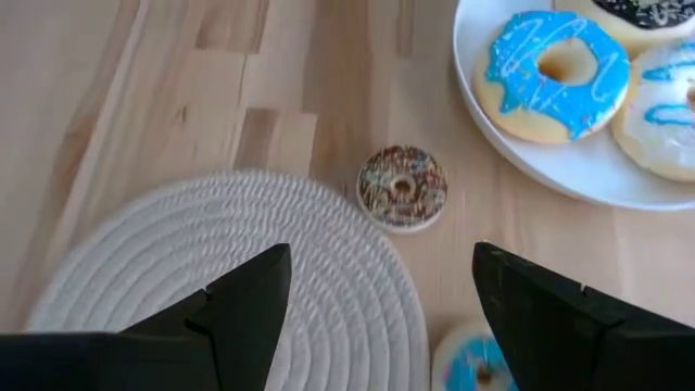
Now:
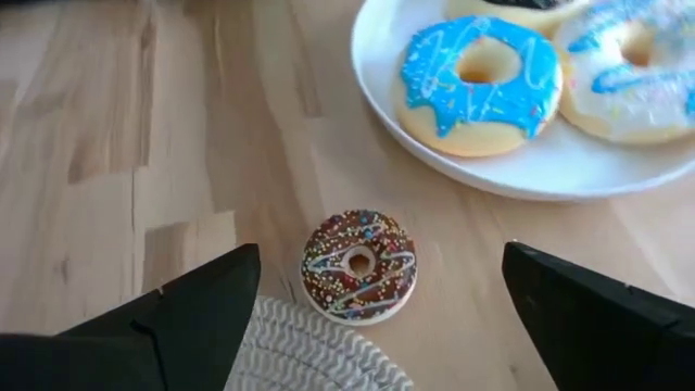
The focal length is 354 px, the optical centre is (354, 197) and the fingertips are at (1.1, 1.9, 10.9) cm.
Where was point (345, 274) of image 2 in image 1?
[390, 192]
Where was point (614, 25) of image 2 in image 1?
[692, 65]
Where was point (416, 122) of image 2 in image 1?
[486, 93]
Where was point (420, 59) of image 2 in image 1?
[512, 40]
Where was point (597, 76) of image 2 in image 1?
[655, 107]
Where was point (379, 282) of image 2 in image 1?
[414, 205]
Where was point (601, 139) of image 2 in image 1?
[632, 160]
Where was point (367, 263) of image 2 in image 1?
[409, 189]
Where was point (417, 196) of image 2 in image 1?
[463, 152]
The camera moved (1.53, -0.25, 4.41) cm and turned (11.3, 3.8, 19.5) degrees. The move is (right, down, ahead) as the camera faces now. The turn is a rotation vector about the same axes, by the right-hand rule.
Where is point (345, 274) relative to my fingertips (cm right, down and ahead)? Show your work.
Match in image 1: (390, 192)
Lens distortion: small
Corrected for the turn = (390, 192) rotated by (-11.3, -3.8, -19.5) degrees = (375, 253)
Shift in x = 375 - 345 = 30 px
Pixels from centre = 375 - 354 = 21 px
Depth = (focal length × move right - pixels from centre × move ahead) / shift = (354 × 1.53 - 21 × 4.41) / 30 = (541.62 - 92.61) / 30 = 449.01 / 30 = 15.0 cm
Right of the camera = (x - centre x) × depth / focal length = (345 - 354) × 15.0 / 354 = -0.4 cm
Down from the camera = (y - centre y) × depth / focal length = (274 - 197) × 15.0 / 354 = 3.3 cm
Offset = (right, down, depth) - fingertips = (-0.4, 3.3, 15.0) - (1.1, 1.9, 10.9) = (-1.5, 1.4, 4.1) cm
Between the fingers? no
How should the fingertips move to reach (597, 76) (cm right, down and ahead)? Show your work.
Match in image 1: (655, 107)
Lens distortion: small
Corrected for the turn = (655, 107) rotated by (-11.3, -3.8, -19.5) degrees = (572, 99)
Shift in x = 572 - 597 = -25 px
Pixels from centre = 572 - 354 = 218 px
Depth = (focal length × move right - pixels from centre × move ahead) / shift = (354 × 1.53 - 218 × 4.41) / (-25) = (541.62 - 961.38) / (-25) = -419.76 / (-25) = 16.8 cm
Right of the camera ≈ 11.7 cm
Down from the camera ≈ -5.8 cm
Offset = (right, down, depth) - fingertips = (11.7, -5.8, 16.8) - (1.1, 1.9, 10.9) = (10.6, -7.7, 5.9) cm
Between the fingers? no
